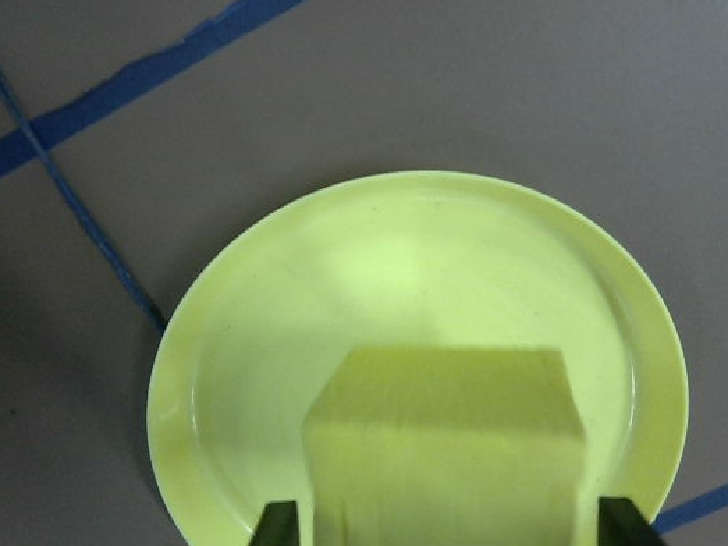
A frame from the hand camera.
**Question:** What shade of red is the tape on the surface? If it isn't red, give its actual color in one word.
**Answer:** Blue

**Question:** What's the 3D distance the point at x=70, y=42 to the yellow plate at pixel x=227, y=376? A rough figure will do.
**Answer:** 12 cm

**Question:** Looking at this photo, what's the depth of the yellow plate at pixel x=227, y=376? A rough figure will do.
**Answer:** 23 cm

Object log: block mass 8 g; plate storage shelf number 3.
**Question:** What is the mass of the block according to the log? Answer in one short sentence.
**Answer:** The block's mass is 8 g.

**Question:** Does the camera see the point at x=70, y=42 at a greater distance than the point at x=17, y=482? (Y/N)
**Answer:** N

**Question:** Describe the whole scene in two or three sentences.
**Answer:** A yellow-green block is held between the dark tips of a gripper, above a round plate of a similar color. The plate rests on a gray-brown surface marked with strips of blue tape. A thin blue cord runs across the left side toward the plate.

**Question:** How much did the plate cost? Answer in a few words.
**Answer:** Can't tell from the photo.

